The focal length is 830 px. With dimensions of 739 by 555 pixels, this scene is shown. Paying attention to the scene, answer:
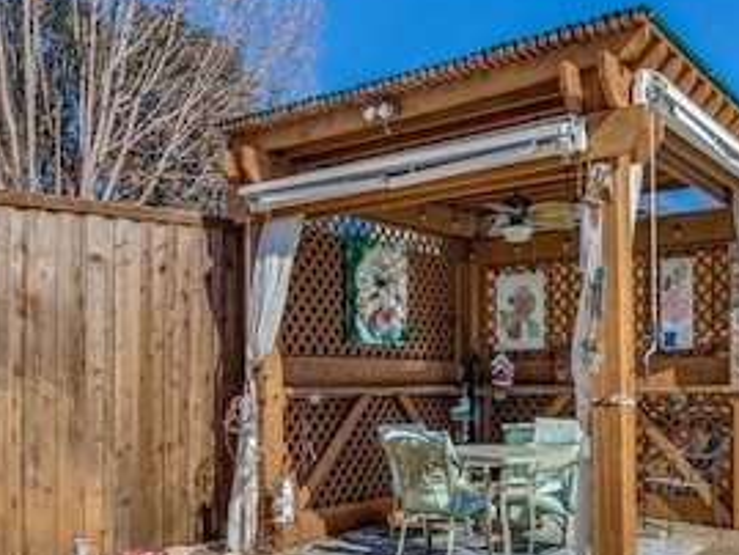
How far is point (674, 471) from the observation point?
6.58 m

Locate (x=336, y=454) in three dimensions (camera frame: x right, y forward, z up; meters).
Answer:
(-0.25, 6.55, -1.42)

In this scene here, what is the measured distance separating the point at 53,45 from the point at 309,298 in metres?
4.45

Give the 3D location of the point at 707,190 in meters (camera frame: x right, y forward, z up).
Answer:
(2.59, 6.30, 0.64)

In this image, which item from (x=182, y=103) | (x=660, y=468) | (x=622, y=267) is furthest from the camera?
(x=182, y=103)

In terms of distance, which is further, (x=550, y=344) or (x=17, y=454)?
(x=550, y=344)

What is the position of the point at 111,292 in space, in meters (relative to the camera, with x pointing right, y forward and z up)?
(-1.56, 5.32, -0.12)

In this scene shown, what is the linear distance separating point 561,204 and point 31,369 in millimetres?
4317

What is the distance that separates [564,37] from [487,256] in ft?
12.9

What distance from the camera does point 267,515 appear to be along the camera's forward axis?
5.68m

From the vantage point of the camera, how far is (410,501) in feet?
16.7

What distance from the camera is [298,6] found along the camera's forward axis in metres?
9.70

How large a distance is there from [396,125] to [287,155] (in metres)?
1.14

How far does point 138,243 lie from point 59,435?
1312 millimetres

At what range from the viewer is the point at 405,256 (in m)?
7.51

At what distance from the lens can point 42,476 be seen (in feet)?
15.9

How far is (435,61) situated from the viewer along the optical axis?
16.1 ft

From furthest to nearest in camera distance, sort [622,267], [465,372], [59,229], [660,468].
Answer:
1. [465,372]
2. [660,468]
3. [59,229]
4. [622,267]

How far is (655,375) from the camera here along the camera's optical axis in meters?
6.83

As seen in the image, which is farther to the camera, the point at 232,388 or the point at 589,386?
the point at 232,388

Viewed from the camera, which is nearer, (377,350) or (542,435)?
(542,435)

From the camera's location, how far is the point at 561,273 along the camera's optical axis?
776 cm

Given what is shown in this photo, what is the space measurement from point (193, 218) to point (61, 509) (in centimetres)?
208
